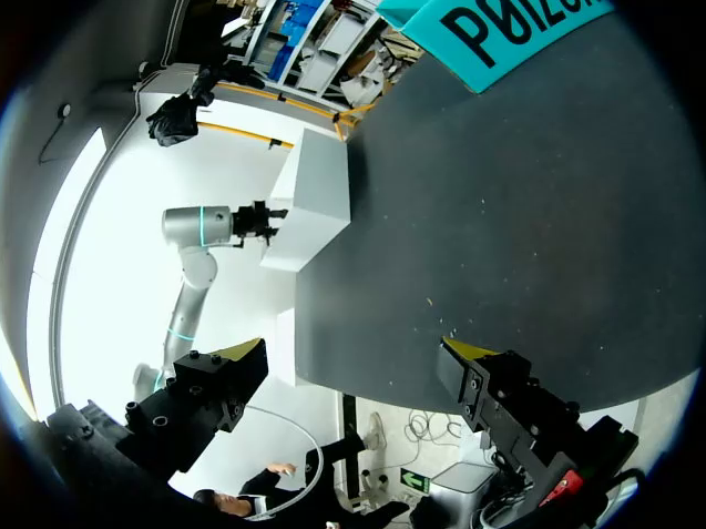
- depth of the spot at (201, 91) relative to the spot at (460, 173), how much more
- 92.4 centimetres
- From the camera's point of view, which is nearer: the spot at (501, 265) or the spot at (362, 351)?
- the spot at (501, 265)
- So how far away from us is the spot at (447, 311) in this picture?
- 27.2 centimetres
